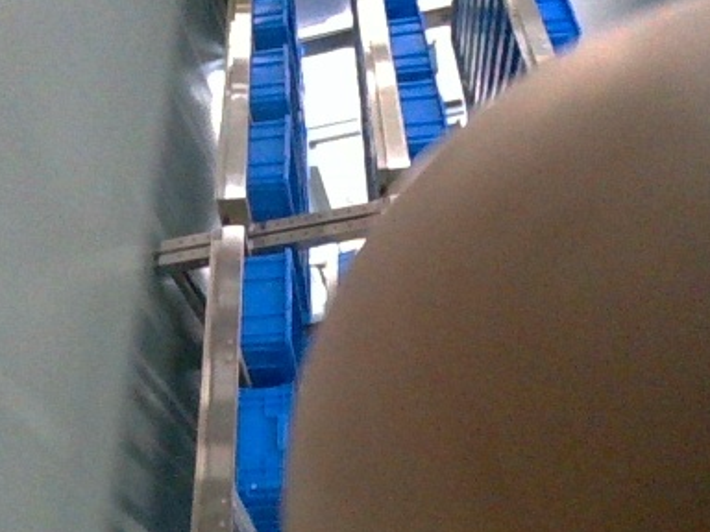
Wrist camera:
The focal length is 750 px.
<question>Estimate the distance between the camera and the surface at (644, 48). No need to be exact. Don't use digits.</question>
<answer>Sixty-six millimetres</answer>
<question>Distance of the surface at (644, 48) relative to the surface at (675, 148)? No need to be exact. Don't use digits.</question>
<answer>Twelve millimetres</answer>
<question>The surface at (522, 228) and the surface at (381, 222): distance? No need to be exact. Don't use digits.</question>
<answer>Nineteen millimetres</answer>
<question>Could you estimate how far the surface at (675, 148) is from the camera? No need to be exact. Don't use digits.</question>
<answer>Fifty-nine millimetres</answer>
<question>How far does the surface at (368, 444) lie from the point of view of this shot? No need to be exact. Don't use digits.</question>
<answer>Sixty-five millimetres</answer>
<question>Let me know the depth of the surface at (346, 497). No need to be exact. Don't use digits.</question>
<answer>Sixty-six millimetres</answer>
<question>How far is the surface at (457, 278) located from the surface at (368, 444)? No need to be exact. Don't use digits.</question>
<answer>Seventeen millimetres</answer>
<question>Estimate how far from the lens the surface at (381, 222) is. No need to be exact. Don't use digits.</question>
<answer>Seventy-eight millimetres</answer>
